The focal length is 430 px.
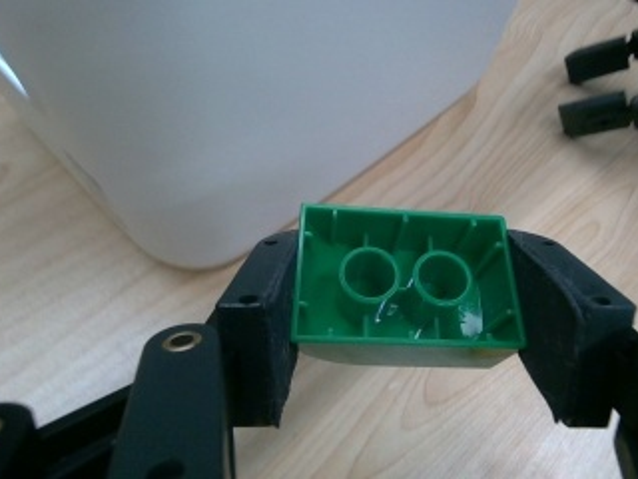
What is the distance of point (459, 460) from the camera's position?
173 mm

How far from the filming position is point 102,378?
0.599 feet

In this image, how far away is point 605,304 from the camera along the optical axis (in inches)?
2.61

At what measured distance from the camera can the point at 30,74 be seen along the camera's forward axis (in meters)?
0.114

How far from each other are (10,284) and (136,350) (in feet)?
0.209

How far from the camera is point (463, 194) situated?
24.7 cm

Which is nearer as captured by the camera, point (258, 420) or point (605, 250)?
point (258, 420)

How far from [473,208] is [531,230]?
0.035m

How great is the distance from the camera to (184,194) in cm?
15.0

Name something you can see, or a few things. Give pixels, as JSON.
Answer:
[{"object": "green brick", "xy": [403, 288]}]

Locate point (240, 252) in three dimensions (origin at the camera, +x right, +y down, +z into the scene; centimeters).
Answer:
(-3.5, 0.6, 20.0)

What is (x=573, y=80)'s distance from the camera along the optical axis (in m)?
0.307

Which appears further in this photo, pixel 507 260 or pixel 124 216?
pixel 124 216

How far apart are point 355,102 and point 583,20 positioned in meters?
0.318

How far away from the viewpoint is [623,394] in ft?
0.215

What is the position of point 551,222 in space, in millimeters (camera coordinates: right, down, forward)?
(136, -10, 241)

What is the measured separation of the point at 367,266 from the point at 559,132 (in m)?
0.257
